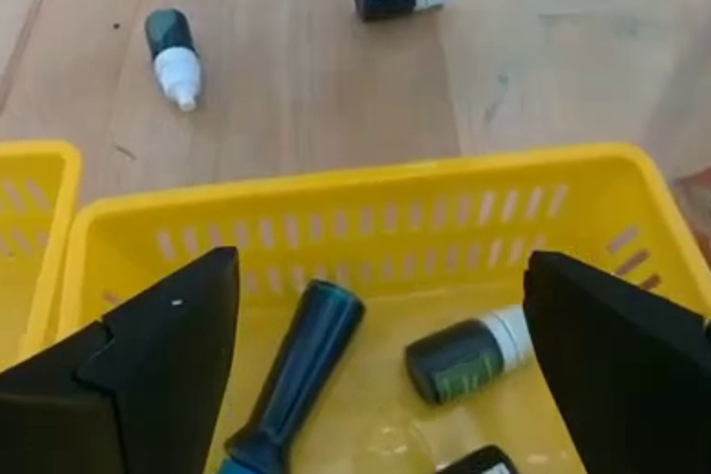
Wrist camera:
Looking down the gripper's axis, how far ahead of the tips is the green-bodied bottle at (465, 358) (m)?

around 0.039 m

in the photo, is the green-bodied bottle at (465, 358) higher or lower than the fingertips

lower

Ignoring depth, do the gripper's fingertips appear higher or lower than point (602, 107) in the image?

lower

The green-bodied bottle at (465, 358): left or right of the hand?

right

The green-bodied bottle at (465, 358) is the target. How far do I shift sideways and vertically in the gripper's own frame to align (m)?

right by 0.029 m; down by 0.051 m

